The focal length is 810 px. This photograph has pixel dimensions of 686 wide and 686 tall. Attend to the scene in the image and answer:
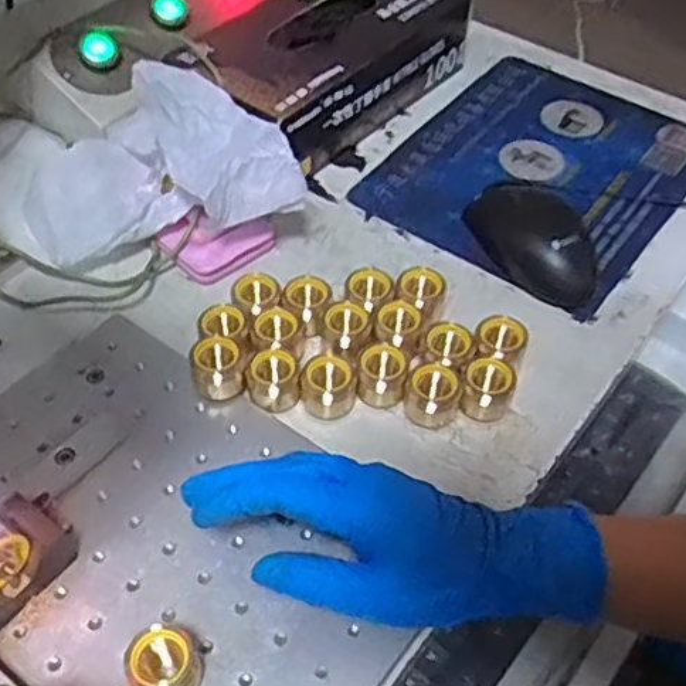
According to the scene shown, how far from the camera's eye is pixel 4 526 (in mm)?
377

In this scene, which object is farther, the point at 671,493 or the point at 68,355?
the point at 671,493

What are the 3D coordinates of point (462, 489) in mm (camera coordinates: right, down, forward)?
(66, 81, 444)

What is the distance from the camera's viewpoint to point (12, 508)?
1.271 feet

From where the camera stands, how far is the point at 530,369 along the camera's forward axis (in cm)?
49.4

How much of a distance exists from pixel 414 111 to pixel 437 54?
4.6cm

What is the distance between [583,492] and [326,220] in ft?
0.834

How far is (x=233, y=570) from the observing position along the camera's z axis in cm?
40.3

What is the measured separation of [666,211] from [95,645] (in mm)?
474

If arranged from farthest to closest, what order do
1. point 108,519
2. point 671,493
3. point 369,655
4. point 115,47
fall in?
point 115,47 → point 671,493 → point 108,519 → point 369,655

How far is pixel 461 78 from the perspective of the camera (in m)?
0.687

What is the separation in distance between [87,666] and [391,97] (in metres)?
0.463

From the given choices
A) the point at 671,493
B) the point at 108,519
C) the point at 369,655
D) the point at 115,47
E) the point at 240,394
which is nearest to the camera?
the point at 369,655

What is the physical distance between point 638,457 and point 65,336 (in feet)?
1.228

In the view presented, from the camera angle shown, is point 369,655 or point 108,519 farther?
point 108,519

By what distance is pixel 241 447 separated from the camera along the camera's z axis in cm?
45.2

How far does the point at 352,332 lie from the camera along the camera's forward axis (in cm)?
49.2

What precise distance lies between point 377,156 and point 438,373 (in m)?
0.226

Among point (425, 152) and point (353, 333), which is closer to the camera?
point (353, 333)

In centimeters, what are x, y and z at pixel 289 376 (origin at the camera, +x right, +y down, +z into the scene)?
(-3.1, 1.9, 46.7)

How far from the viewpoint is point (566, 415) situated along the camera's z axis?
1.554 feet

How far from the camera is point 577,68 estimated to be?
2.252 ft

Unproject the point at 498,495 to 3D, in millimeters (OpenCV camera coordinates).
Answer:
(85, 84, 443)
